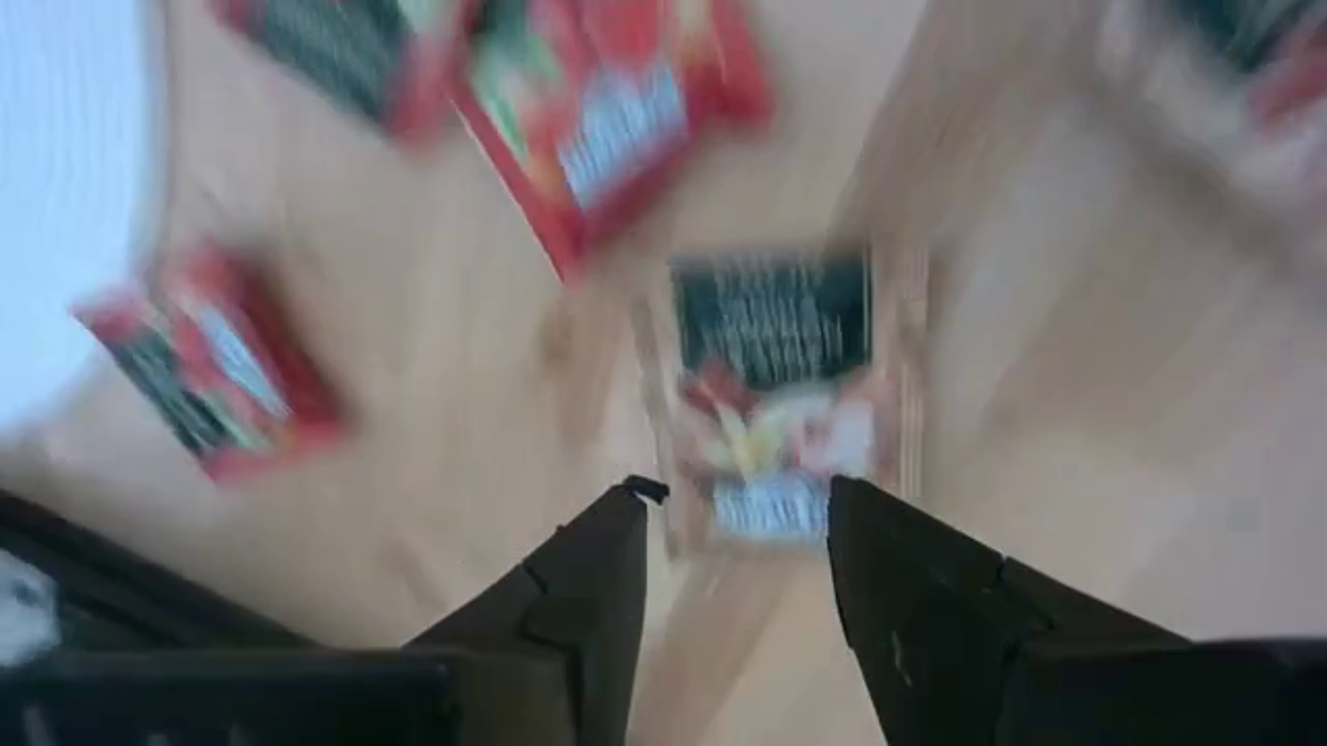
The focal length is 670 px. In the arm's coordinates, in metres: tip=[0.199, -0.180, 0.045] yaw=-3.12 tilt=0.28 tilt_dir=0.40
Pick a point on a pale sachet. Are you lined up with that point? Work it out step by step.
Pale sachet: pixel (772, 415)
Going straight down, the gripper lands at: (772, 367)
Gap right in the picture ≈ 0.001 m
Gap up in the picture ≈ -0.013 m
Picture right, in the arm's axes = (cos(yaw), sin(yaw)) = (cos(-3.12), sin(-3.12)) = (-1.000, -0.022)
Picture up, in the arm's axes = (-sin(yaw), cos(yaw)) = (0.022, -1.000)
Move = gap right · picture right + gap up · picture up = 0.001 · (-1.000, -0.022) + (-0.013) · (0.022, -1.000) = (-0.001, 0.013) m
Target = tip + move = (0.199, -0.180) + (-0.001, 0.013) = (0.198, -0.167) m
Distance to move = √((-0.001)² + 0.013²) = 0.013 m
Lined up (within 0.02 m)? 0.013 < 0.02, so yes
